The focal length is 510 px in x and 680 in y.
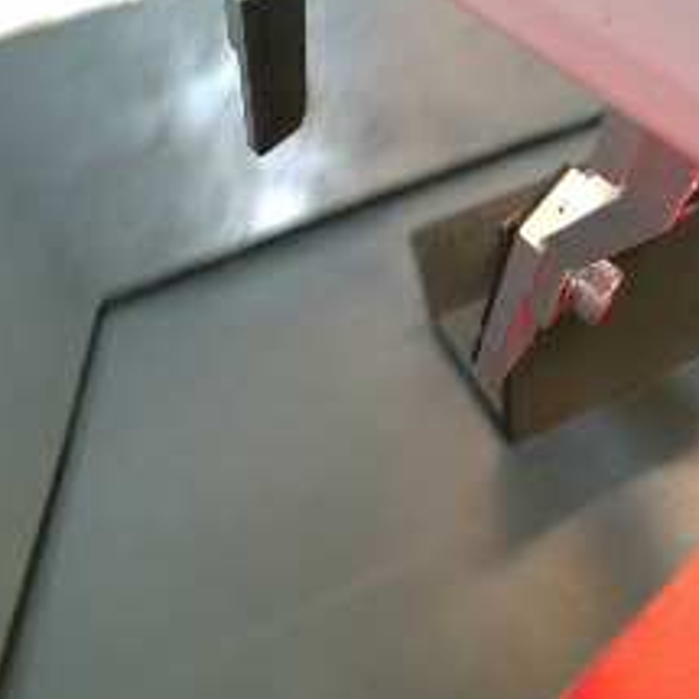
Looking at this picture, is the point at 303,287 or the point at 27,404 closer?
the point at 27,404

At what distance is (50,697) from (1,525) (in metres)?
0.07

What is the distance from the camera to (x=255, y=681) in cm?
17.3

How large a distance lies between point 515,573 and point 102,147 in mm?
379

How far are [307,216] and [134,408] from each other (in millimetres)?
174

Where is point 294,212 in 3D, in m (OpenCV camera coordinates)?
(-0.043, -0.080, 0.396)

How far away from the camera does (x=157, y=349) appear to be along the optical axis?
0.33 meters

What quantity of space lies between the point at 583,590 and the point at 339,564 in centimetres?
8.6

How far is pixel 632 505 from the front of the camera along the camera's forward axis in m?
0.19

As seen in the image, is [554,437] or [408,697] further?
[554,437]

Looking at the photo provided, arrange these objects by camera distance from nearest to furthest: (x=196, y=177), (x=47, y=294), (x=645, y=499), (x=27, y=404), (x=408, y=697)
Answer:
(x=408, y=697) < (x=645, y=499) < (x=27, y=404) < (x=47, y=294) < (x=196, y=177)

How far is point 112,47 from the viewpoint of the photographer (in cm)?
41.3

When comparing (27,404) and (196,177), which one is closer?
(27,404)

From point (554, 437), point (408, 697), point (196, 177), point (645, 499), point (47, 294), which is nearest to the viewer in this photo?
point (408, 697)

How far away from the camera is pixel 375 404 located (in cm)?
25.3

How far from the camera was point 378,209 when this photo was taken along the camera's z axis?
1.336 feet

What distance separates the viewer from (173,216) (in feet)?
1.28

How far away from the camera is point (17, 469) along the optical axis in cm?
24.0

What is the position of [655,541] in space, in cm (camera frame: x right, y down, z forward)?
(10.6, 5.0, 17.8)

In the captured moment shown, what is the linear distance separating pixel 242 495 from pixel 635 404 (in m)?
0.17

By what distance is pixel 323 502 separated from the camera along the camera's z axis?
21.8 centimetres

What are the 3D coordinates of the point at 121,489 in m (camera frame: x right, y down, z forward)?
(-0.111, 0.051, 0.248)

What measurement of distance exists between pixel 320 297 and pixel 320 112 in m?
0.14
